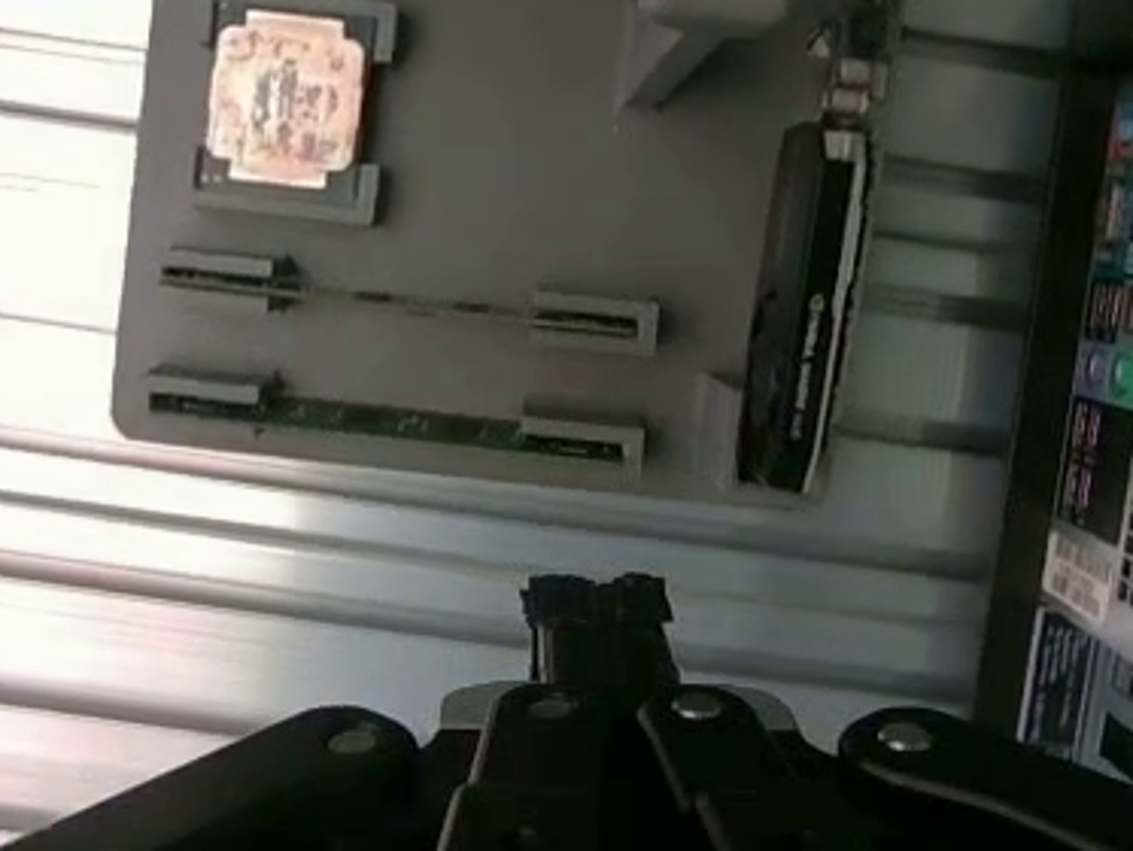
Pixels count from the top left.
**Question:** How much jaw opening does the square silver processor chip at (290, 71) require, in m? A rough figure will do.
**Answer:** Just about 0.04 metres.

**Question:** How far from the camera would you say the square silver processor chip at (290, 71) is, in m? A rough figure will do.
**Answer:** Maybe 0.35 metres.

